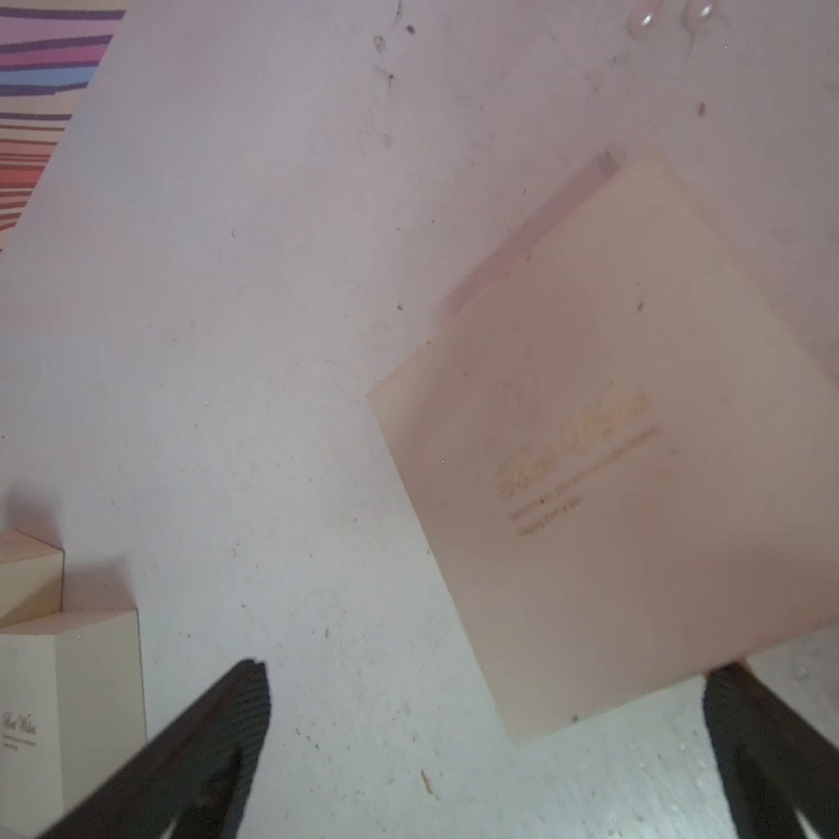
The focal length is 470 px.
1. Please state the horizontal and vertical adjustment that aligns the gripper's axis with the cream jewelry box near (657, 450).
To line the gripper up with the cream jewelry box near (657, 450) in its own frame, it should move 0.035 m to the right and 0.038 m up.
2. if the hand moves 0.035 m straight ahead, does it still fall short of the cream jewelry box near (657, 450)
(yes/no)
no
